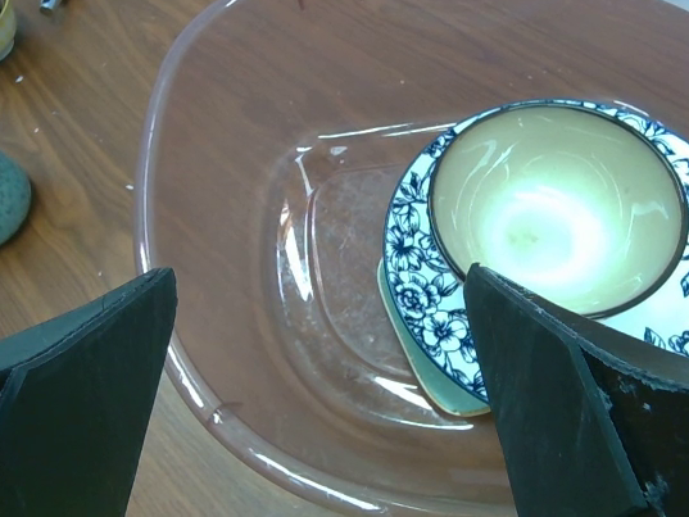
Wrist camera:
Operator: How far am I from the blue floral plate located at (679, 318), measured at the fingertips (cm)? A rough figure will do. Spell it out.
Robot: Twenty-five centimetres
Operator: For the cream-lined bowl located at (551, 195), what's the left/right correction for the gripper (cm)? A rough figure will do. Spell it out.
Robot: Fourteen centimetres to the right
